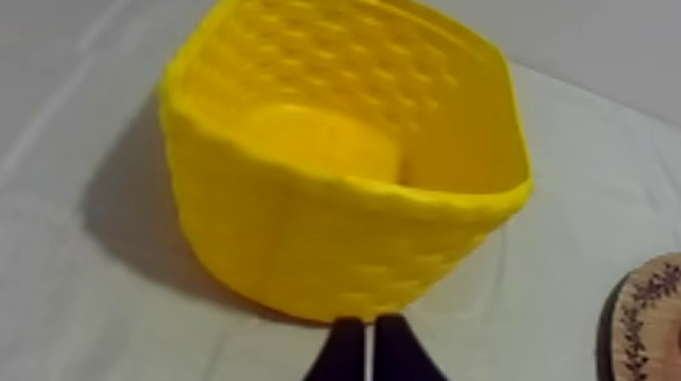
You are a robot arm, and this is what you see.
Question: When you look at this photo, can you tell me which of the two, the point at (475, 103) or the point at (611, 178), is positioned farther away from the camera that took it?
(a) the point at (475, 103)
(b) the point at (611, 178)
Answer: b

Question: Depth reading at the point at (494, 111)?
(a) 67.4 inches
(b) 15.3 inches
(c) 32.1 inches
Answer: b

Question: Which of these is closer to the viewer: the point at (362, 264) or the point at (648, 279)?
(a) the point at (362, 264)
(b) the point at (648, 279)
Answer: a

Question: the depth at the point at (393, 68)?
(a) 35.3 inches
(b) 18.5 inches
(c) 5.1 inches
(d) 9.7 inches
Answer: b

